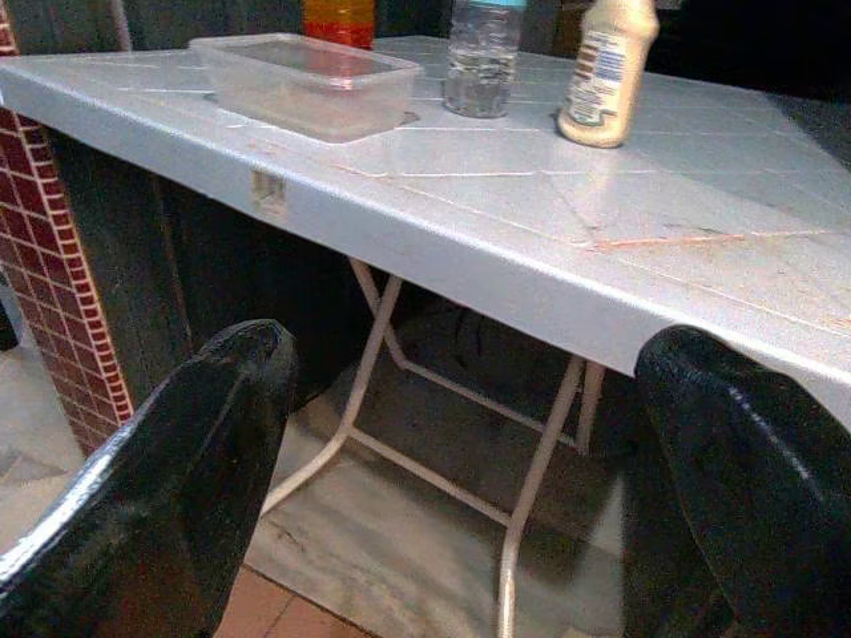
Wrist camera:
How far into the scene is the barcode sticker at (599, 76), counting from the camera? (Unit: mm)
about 411 mm

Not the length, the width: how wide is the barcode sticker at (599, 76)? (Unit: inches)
about 1.4 in

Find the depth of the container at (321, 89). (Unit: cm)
about 37.7 cm

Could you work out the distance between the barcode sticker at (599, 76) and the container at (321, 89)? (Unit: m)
about 0.210 m

